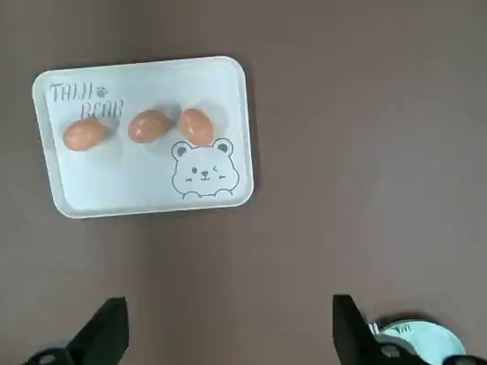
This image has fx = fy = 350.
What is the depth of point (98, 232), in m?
0.548
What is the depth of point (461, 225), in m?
0.550
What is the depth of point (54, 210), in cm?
54.0
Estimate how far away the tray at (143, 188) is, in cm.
52.7
